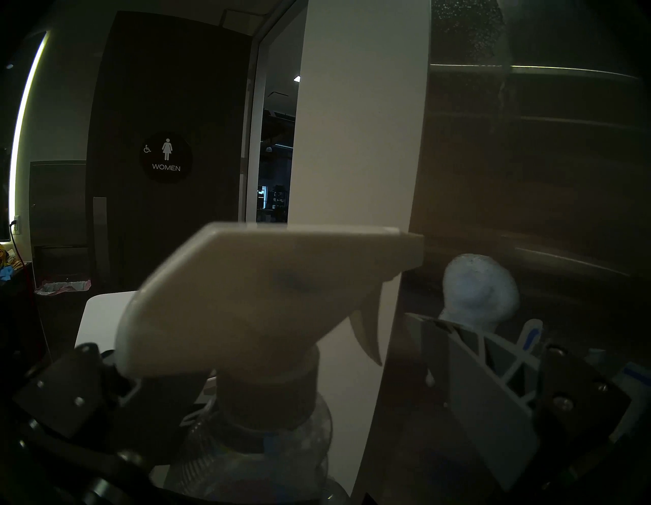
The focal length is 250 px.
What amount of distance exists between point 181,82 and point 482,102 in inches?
68.55

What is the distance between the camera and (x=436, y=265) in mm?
145

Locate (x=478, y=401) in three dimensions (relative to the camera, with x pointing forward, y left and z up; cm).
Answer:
(6.2, -4.4, -4.3)

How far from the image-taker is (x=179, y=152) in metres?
1.38

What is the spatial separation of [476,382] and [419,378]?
0.343ft

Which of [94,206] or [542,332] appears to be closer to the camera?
[542,332]

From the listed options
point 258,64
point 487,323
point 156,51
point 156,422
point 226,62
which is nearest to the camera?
point 156,422

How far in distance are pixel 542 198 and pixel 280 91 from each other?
3.67 metres

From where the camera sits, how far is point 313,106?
0.35 metres

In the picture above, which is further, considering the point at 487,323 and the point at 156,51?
the point at 156,51

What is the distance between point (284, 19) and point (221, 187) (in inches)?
43.00

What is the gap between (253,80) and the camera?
60.96 inches

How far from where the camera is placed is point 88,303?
0.57 meters

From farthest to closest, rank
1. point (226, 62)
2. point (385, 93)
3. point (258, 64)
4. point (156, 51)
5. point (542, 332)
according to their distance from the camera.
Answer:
point (258, 64), point (226, 62), point (156, 51), point (385, 93), point (542, 332)

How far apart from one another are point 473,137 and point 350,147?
181 millimetres

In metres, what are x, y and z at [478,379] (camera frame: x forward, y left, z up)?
(0.063, -0.045, -0.037)

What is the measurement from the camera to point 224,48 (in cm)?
137.0

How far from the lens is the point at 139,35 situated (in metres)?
1.05

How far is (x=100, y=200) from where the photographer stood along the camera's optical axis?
1.19 meters

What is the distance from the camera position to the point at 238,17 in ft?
4.13

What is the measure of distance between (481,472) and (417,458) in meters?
0.05

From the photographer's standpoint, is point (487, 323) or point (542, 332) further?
point (487, 323)

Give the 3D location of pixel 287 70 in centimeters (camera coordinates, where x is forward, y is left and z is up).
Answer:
(253.7, 36.9, 199.5)
